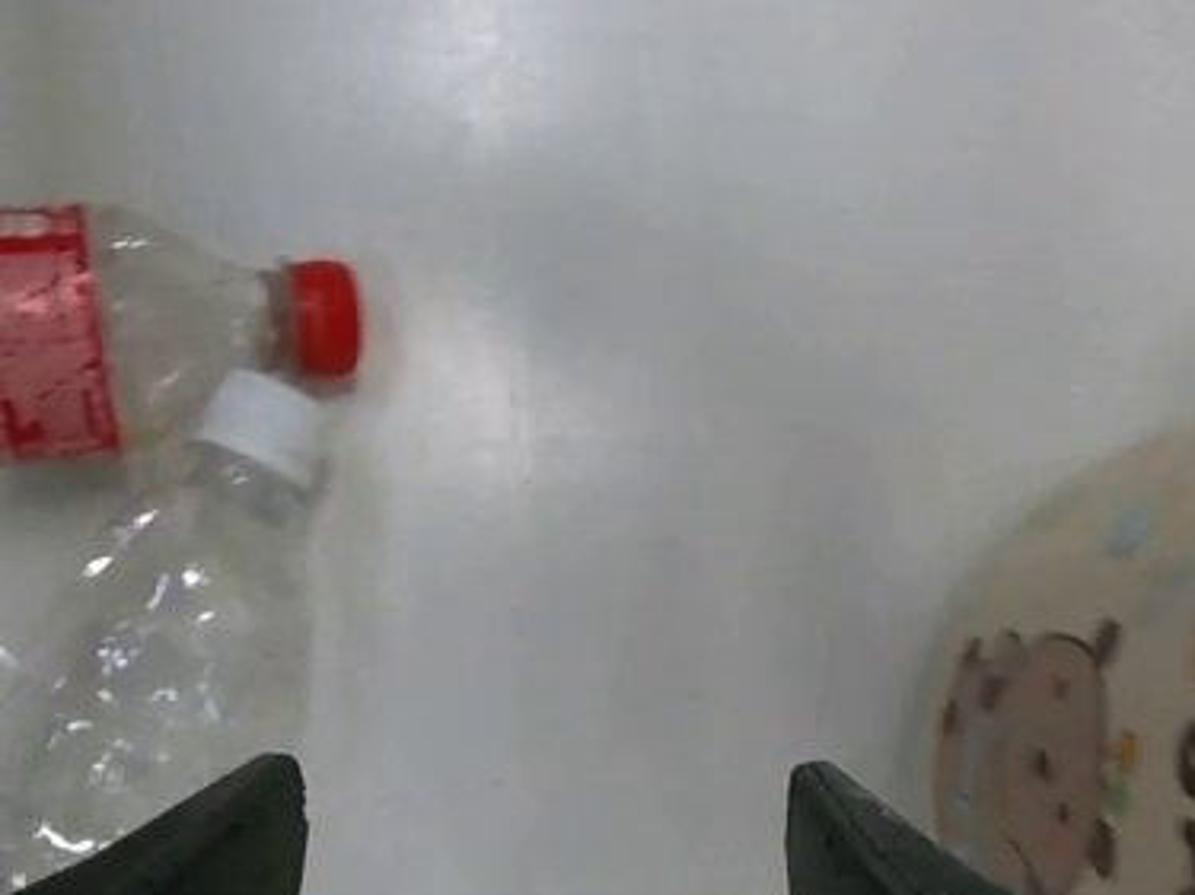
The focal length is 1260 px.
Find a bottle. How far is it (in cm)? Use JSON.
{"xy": [74, 332], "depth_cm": 28.2}
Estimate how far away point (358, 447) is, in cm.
34.4
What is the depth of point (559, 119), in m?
0.352
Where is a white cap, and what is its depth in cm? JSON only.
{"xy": [259, 415], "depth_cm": 30.1}
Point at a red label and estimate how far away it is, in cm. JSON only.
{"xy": [20, 269], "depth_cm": 27.9}
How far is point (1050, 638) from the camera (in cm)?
28.1
